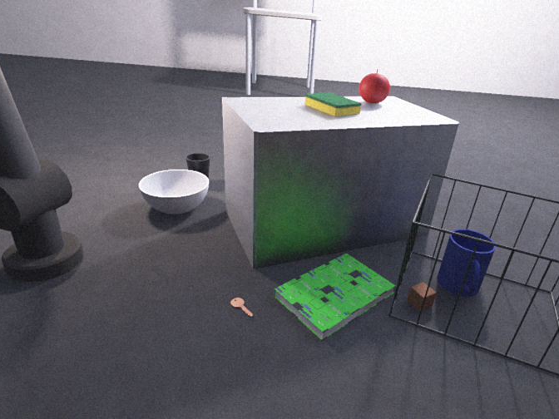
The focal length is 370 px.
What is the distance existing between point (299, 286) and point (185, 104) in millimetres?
1518

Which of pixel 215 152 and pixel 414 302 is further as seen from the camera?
pixel 215 152

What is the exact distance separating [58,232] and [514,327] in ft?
2.883

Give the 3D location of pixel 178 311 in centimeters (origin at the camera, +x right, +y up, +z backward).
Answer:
(-17.6, -17.9, -67.0)

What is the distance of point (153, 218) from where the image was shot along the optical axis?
37.23 inches

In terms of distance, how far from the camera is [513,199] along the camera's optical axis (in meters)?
1.134

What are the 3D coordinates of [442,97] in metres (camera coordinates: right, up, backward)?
(1.194, 0.818, -2.592)

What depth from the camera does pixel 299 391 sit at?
534 millimetres

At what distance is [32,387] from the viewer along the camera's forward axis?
1.770 feet

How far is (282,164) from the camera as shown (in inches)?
26.91

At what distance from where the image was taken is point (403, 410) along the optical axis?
50.8 centimetres

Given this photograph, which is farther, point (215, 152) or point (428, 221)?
point (215, 152)

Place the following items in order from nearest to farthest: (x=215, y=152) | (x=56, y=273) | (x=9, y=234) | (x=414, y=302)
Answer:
(x=414, y=302), (x=56, y=273), (x=9, y=234), (x=215, y=152)

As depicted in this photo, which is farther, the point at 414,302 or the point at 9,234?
the point at 9,234

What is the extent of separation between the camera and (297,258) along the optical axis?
31.74 inches

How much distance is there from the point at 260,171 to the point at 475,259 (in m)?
0.438

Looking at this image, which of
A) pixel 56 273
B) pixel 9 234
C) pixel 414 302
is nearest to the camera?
pixel 414 302

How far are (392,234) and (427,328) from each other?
0.282 m

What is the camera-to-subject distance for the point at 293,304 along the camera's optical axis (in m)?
0.662

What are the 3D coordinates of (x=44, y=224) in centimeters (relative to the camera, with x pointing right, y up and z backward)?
(-42.4, -2.6, -71.6)

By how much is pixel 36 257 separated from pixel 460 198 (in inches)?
43.38

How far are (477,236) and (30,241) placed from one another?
2.824ft

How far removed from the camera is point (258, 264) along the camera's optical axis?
0.777 m
